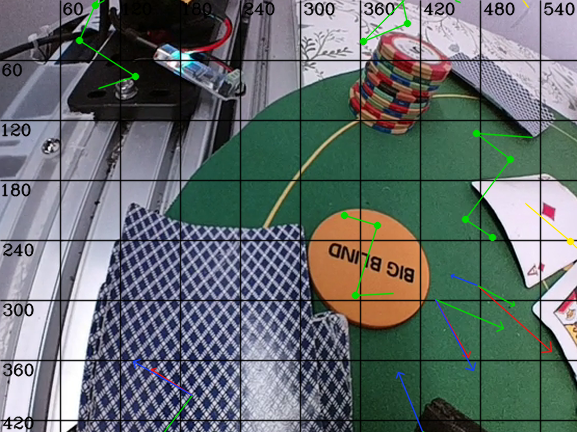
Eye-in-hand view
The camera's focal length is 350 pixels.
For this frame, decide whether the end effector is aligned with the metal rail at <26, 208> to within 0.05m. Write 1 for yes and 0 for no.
0
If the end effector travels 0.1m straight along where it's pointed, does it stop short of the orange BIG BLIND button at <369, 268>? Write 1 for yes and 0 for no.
0
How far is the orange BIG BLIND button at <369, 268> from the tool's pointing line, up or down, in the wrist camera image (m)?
0.027m up
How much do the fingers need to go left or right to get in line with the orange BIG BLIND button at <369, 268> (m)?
0.036m right
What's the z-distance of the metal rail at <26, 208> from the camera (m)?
0.129m
